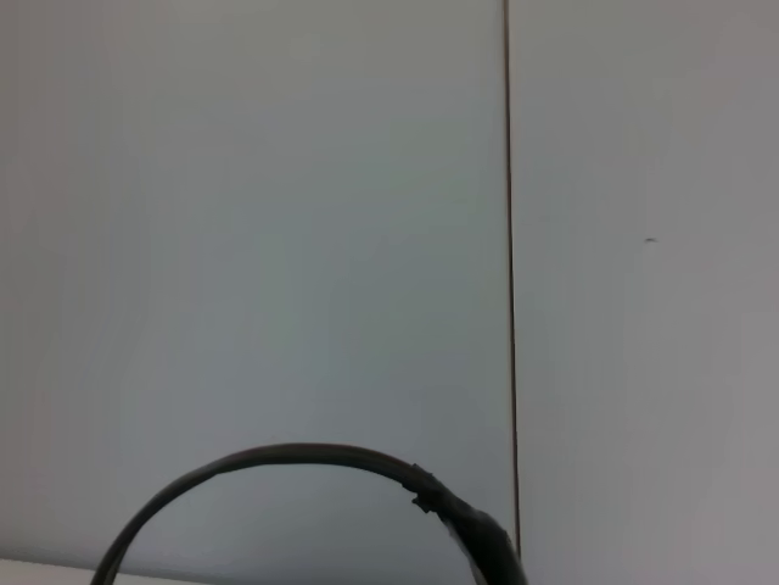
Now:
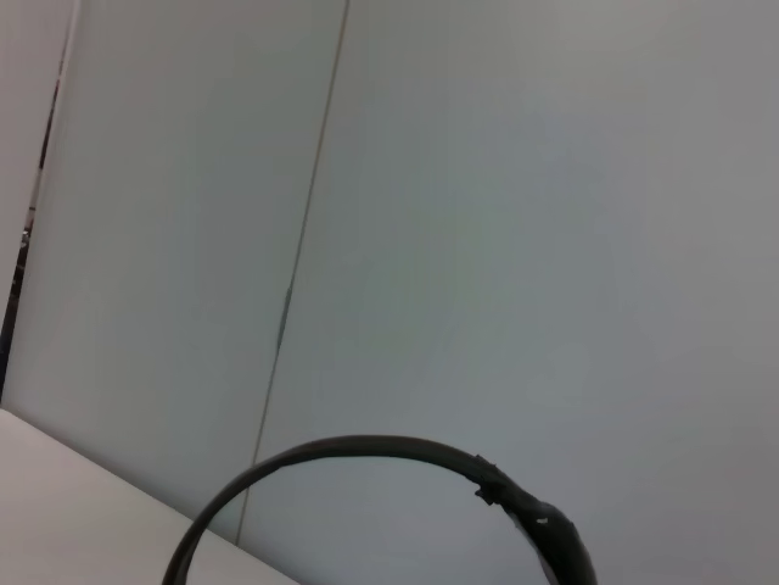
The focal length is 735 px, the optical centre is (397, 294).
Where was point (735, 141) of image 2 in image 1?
[336, 38]
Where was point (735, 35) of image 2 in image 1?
out of view
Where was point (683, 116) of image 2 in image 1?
[289, 21]
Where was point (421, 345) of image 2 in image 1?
[106, 292]
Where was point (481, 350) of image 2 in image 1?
[166, 280]
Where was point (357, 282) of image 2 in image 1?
[21, 245]
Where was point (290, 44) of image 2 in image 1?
out of view
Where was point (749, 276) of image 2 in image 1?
[373, 154]
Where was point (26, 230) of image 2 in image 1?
out of view
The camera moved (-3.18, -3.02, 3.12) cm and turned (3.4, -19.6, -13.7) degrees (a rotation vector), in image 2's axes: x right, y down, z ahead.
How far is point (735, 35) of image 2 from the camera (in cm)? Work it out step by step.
Match in image 1: out of view, so can't triangulate
Depth by eye ≈ 38.0 cm
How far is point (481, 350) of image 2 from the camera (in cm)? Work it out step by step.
Match in image 1: (166, 280)
Lens distortion: small
Without the rotation = (166, 280) rotated by (-3.4, 19.6, 13.7) degrees = (427, 301)
Shift in x = 427 - 481 = -54 px
Pixels from centre = 427 - 397 = 30 px
Depth = (focal length · move right - pixels from centre · move ahead) / shift = (735 · (-3.18) - 30 · 3.12) / (-54) = (-2337.3 - 93.6) / (-54) = -2430.9 / (-54) = 45.0 cm
